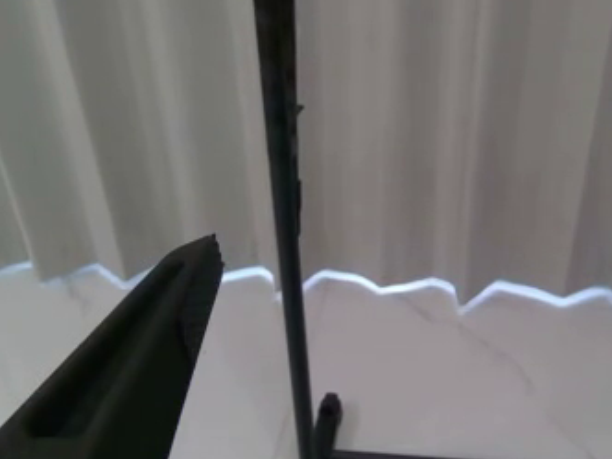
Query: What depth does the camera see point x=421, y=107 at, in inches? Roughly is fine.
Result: 46 in.
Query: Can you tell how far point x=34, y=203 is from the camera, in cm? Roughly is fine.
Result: I'd estimate 139 cm.
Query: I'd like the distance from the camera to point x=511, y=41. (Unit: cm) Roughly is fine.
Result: Looks like 108 cm.
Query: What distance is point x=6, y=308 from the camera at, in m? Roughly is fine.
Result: It's 1.36 m away.
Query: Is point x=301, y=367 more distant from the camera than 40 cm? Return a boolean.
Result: True
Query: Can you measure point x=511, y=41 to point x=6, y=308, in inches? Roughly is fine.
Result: It comes to 46 in.
